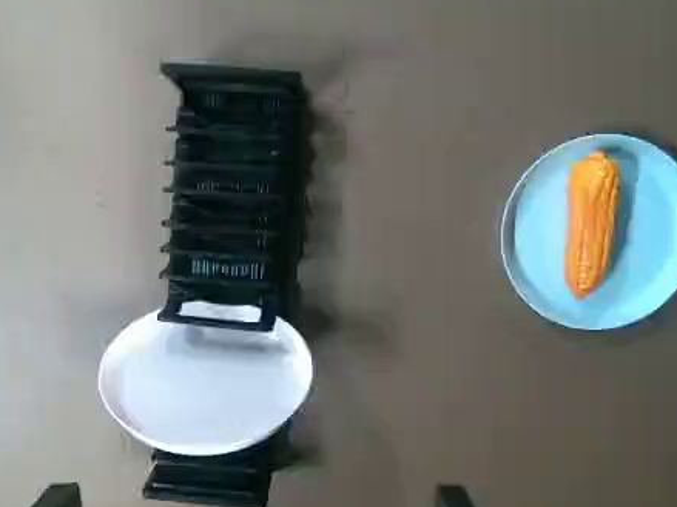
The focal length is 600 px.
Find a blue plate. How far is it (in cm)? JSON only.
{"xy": [657, 221], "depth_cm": 56.8}
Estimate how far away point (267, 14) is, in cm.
56.0
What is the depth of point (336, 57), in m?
0.56
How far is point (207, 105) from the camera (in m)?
0.56
